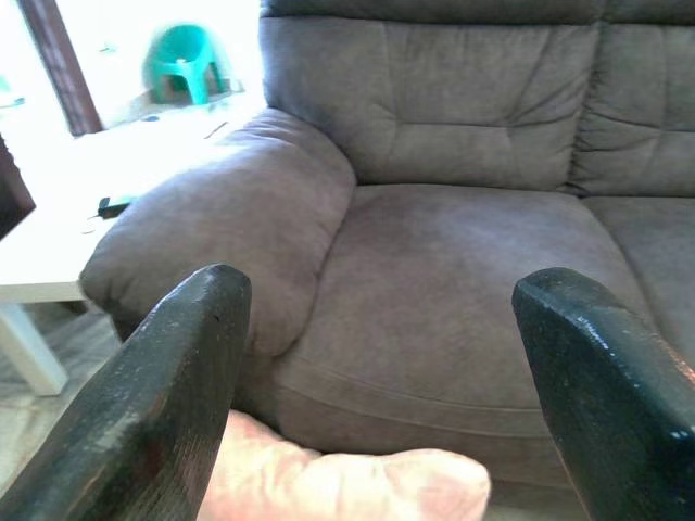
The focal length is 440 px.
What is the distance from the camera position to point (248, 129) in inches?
33.38

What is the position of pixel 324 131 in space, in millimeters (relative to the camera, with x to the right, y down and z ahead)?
(-54, -263, 915)

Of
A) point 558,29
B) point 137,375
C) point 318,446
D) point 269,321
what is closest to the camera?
point 137,375

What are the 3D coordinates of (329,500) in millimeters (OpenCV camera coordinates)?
(-26, 305, 553)

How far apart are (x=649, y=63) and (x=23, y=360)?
144.0 centimetres

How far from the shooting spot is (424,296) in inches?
24.13

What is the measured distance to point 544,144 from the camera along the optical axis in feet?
2.941

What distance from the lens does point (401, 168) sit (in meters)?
0.916

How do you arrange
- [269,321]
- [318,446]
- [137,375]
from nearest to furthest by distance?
[137,375] < [269,321] < [318,446]

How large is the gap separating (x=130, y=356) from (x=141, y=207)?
1.864ft

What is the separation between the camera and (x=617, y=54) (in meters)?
0.853

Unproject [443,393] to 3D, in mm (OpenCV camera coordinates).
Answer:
(116, 168, 550)

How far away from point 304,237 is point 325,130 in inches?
14.35

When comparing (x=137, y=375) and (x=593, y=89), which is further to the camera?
(x=593, y=89)

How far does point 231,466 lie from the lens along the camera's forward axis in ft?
1.913

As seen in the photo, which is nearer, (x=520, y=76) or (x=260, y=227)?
(x=260, y=227)

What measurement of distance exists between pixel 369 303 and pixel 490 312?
0.162 meters

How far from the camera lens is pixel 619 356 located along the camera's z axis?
2.50 inches

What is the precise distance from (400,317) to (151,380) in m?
0.544

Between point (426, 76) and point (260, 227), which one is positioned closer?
point (260, 227)

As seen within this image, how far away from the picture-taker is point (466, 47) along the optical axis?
85.7 cm

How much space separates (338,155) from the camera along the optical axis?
2.927ft

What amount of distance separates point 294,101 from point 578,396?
3.025 ft
